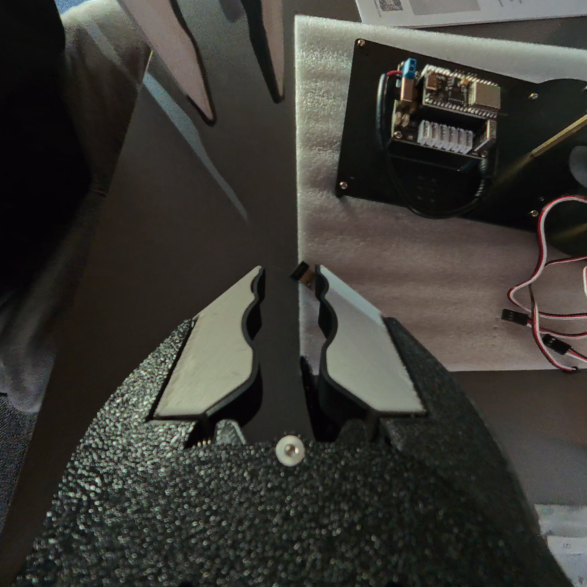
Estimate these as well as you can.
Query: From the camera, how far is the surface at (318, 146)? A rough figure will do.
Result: About 18 centimetres from the camera.
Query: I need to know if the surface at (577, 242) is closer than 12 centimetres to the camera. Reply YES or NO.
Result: NO
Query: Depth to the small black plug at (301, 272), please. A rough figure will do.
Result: Maybe 16 centimetres.
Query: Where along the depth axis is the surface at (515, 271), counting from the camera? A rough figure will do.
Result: It's 19 centimetres away.
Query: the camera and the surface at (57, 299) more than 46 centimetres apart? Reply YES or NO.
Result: NO
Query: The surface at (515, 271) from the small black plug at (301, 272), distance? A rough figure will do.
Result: About 16 centimetres apart.
